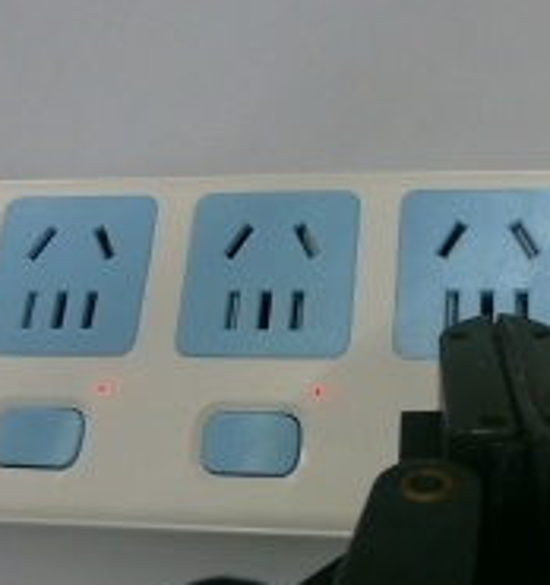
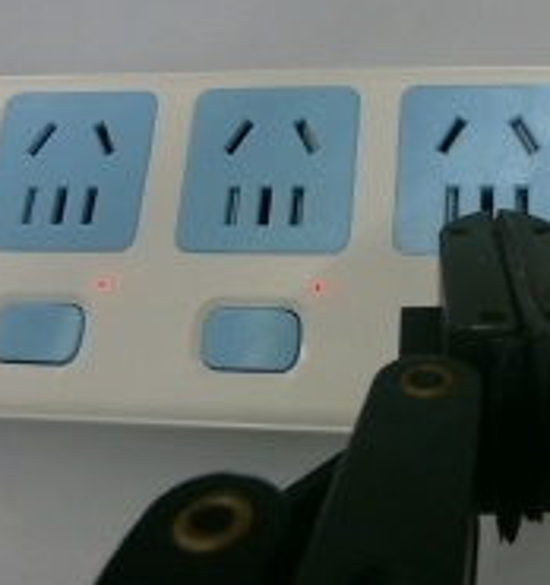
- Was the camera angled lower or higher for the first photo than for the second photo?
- Higher
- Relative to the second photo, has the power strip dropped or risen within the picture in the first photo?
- Dropped
